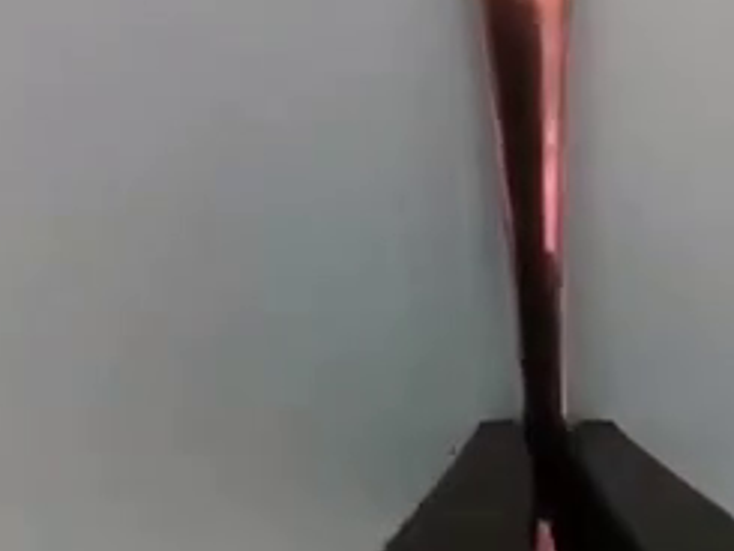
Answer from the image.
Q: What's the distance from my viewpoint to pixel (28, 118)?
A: 0.104 m
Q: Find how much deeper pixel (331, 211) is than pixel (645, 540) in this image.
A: 0.028 m
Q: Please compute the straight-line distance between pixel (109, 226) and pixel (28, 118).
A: 0.013 m
